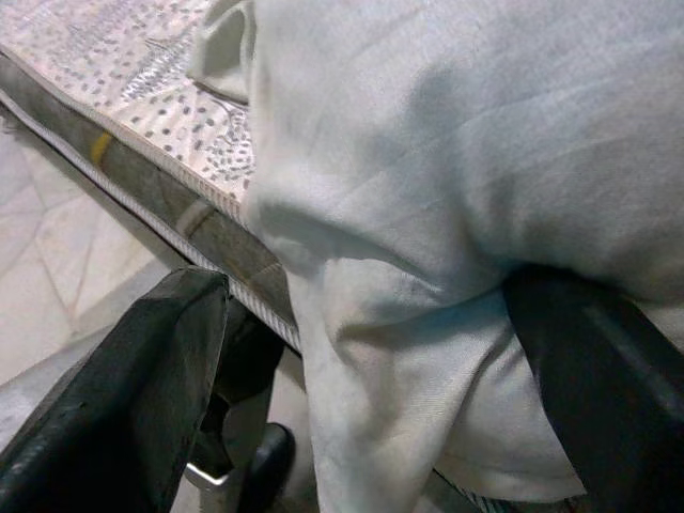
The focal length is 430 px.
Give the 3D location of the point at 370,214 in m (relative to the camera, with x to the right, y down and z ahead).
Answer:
(0.006, -0.008, 0.089)

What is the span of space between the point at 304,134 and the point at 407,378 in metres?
0.070

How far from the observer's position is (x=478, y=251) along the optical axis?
0.084 meters

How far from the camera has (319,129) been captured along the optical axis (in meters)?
0.103

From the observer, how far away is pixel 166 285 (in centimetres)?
8.4

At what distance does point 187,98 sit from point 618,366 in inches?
13.11

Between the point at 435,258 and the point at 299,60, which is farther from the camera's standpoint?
the point at 299,60

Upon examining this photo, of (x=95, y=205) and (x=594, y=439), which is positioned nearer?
(x=594, y=439)

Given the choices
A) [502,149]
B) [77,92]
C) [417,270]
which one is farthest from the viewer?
[77,92]

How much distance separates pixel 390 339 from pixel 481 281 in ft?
0.113

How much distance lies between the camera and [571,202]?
0.070 metres

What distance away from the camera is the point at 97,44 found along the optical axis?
43.0 centimetres

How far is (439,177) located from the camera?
7.8 cm

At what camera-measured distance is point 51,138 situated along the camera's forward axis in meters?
0.475

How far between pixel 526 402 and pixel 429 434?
0.026 m

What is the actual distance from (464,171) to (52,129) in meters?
0.520

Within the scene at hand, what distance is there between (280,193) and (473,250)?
6.1 centimetres

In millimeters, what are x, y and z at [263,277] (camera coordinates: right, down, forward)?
(-46, 15, 253)

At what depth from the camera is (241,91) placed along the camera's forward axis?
30.0 centimetres

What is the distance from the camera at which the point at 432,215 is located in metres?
0.082

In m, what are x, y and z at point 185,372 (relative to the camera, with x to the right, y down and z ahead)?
(-0.027, 0.021, 0.075)

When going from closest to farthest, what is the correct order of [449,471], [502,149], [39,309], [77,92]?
1. [502,149]
2. [449,471]
3. [77,92]
4. [39,309]

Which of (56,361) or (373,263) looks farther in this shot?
(56,361)
